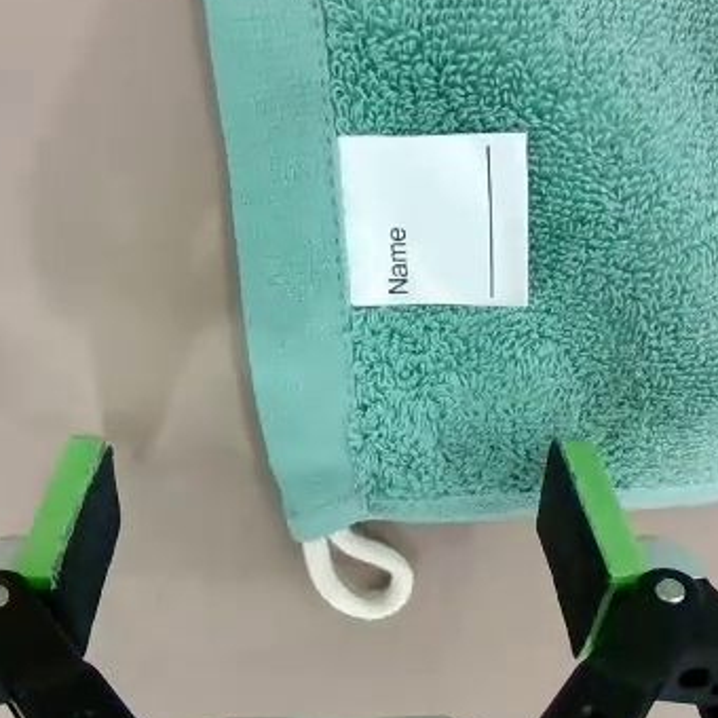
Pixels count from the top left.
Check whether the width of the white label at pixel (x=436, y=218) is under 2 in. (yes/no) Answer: yes
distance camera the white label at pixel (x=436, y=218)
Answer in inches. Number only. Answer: 5.1
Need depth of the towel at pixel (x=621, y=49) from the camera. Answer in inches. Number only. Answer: 4.6
